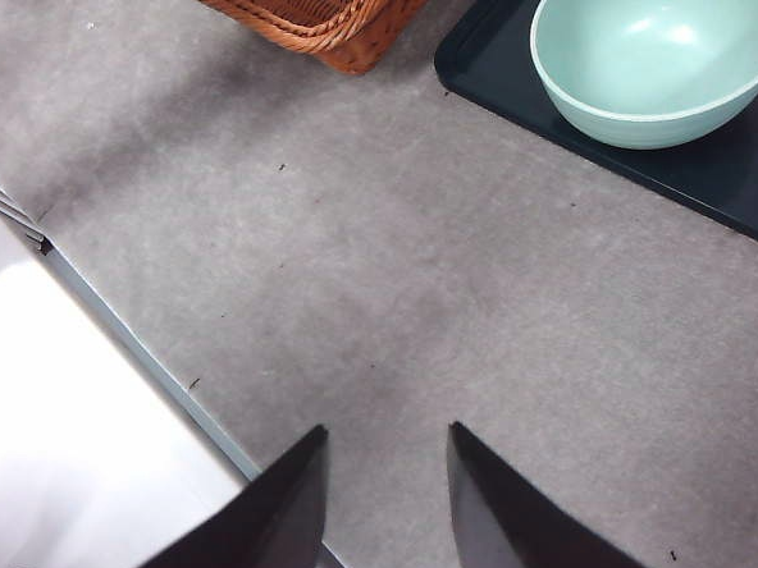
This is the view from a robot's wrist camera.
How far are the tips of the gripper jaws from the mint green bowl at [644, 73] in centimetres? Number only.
30.6

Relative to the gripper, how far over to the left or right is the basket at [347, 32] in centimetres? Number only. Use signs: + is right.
-2.3

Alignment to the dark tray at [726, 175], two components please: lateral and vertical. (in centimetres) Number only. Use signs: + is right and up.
[+17.5, +2.6]

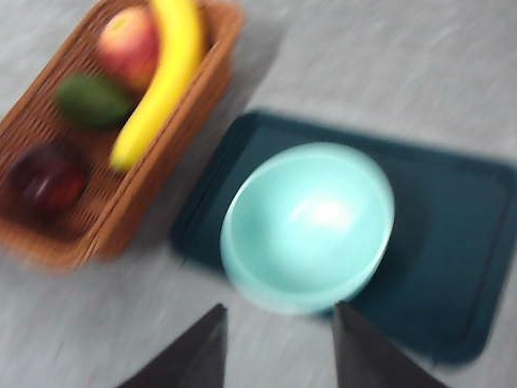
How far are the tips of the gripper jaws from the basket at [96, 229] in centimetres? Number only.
29.1

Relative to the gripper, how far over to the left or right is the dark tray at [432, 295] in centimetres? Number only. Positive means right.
+11.0

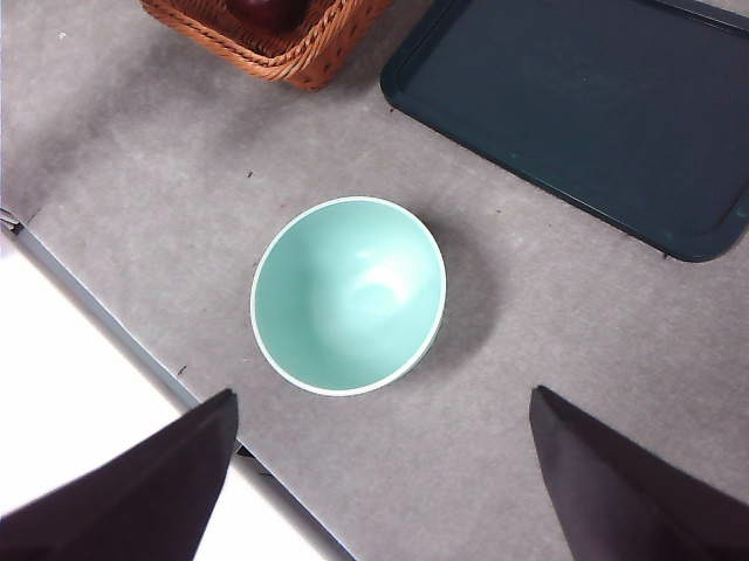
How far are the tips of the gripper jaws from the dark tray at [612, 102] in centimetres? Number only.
31.1

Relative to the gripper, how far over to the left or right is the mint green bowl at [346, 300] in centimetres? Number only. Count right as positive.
-2.6

